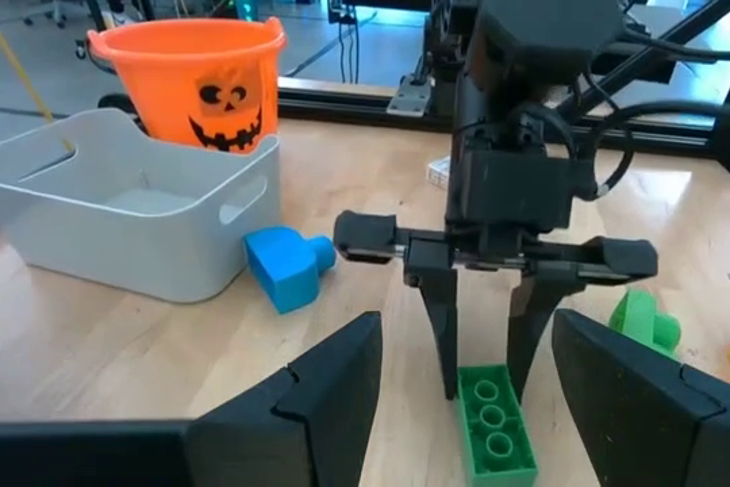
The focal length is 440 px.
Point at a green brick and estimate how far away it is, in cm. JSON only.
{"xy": [499, 455], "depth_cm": 20.9}
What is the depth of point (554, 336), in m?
0.106
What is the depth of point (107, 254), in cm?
29.6
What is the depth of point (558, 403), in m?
0.264
